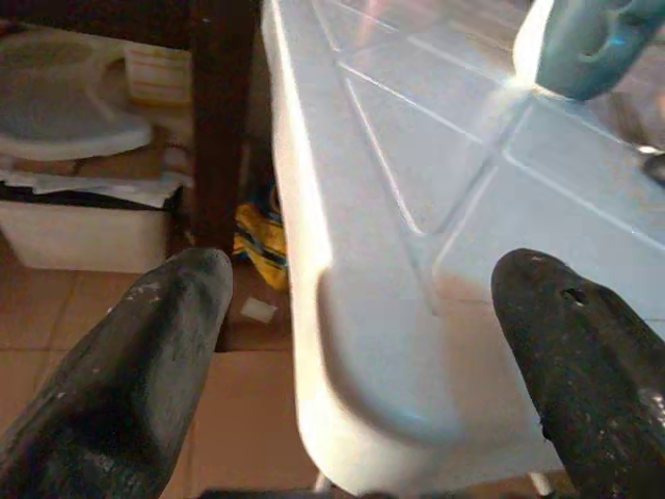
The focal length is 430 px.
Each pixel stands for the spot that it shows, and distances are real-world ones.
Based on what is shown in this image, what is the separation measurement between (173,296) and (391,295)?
0.215 ft

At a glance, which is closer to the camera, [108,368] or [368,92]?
[108,368]

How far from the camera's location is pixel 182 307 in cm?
7.4

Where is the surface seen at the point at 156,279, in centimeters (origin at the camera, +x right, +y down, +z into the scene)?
(-3.3, 0.5, 7.8)

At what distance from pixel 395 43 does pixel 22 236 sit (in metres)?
0.854

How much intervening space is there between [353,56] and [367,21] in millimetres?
83

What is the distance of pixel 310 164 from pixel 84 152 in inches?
32.12

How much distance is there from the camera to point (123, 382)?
59mm

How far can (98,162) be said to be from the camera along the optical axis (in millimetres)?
824

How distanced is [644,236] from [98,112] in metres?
0.958

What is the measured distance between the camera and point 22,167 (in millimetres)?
776

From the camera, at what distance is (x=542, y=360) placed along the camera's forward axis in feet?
0.257

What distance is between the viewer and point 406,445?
0.095 meters

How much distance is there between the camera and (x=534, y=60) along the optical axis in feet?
0.946

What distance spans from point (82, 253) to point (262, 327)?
0.403 metres

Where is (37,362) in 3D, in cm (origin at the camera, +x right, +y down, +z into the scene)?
(-56.0, 21.1, 78.9)

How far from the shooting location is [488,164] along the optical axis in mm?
201

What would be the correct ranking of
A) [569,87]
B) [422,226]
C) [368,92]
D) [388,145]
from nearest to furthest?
[422,226]
[388,145]
[368,92]
[569,87]

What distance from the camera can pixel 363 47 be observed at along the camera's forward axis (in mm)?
281

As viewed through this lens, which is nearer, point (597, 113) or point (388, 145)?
point (388, 145)

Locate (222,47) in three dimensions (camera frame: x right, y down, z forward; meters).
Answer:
(-0.119, -0.211, 0.441)

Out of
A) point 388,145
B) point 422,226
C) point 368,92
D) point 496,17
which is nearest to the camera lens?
point 422,226

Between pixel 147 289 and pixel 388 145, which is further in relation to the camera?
pixel 388 145
